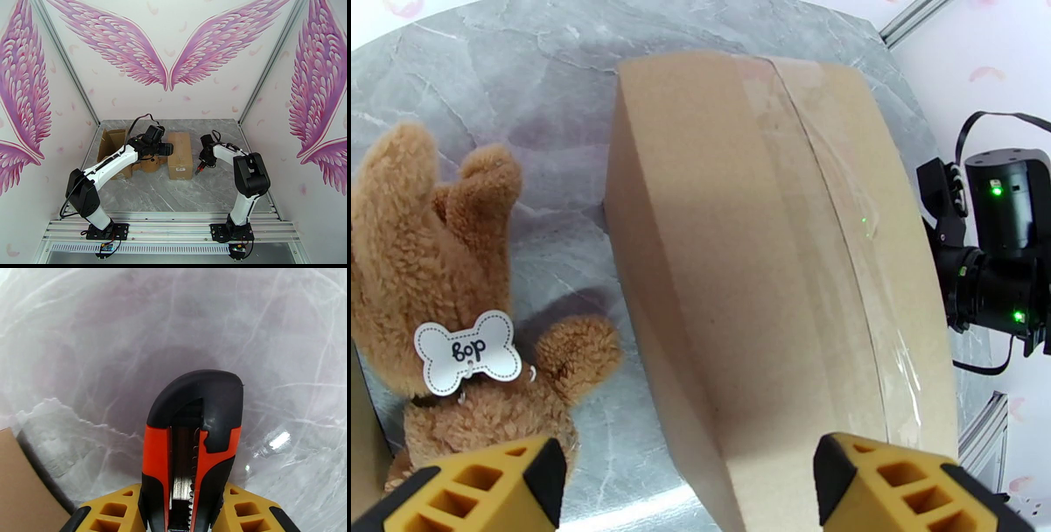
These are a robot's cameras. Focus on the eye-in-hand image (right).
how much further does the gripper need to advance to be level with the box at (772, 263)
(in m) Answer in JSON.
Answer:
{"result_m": 0.056}
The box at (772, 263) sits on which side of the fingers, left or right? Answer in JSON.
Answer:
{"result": "right"}
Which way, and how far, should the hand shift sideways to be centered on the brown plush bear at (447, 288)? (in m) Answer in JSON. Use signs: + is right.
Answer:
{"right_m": -0.114}
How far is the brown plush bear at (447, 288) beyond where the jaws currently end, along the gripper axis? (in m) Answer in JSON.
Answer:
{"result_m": 0.063}
